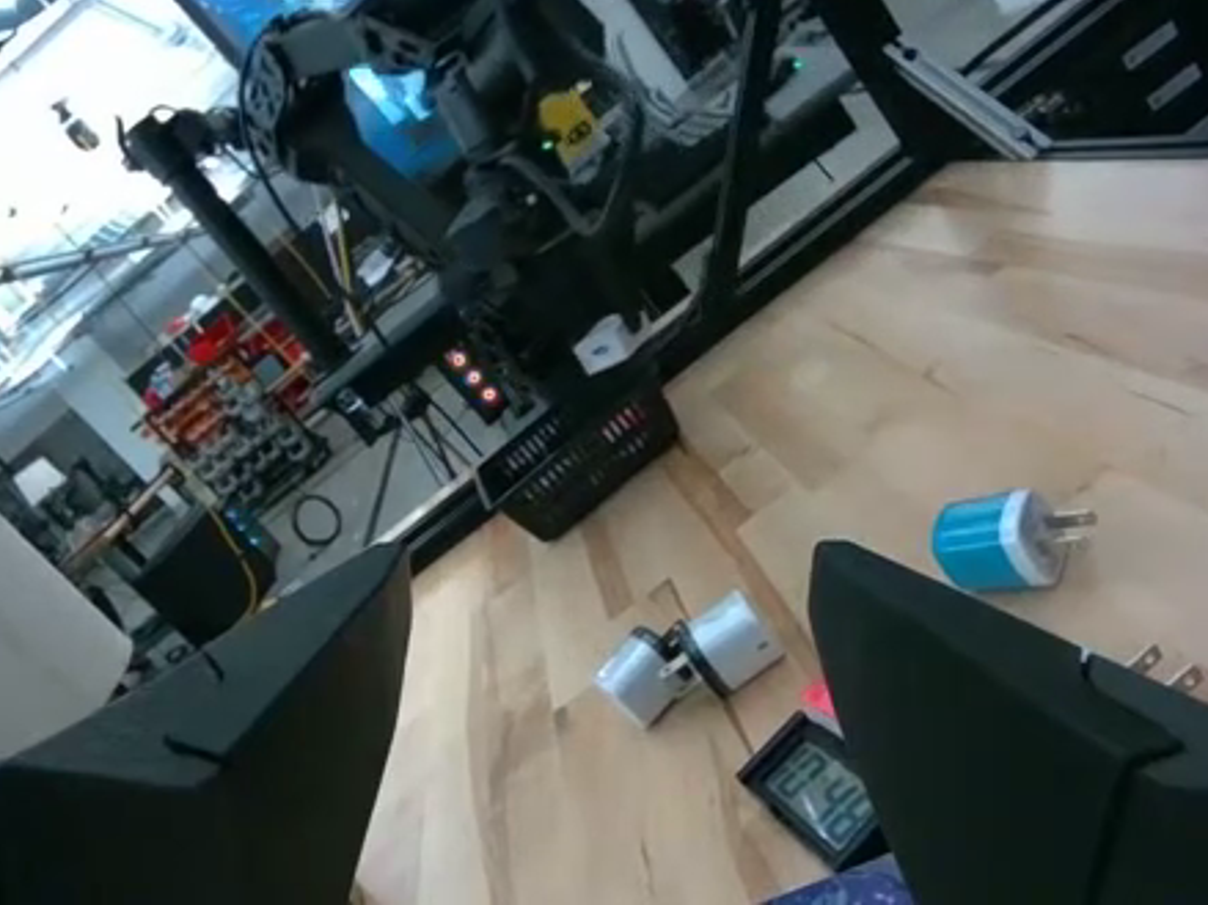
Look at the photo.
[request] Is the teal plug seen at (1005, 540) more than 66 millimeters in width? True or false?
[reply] false
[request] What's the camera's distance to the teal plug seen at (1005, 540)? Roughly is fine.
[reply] 31 centimeters
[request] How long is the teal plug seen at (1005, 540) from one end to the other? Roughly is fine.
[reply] 5 centimeters
